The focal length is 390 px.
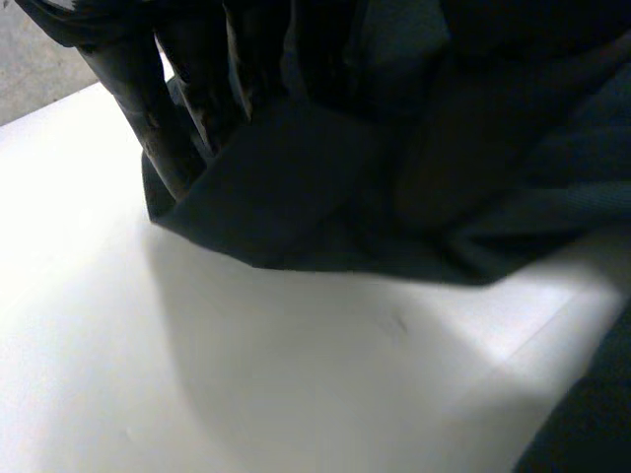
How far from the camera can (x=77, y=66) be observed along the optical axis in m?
0.457

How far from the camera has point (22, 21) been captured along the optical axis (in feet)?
1.359

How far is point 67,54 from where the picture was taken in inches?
17.58

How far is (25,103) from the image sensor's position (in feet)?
1.464
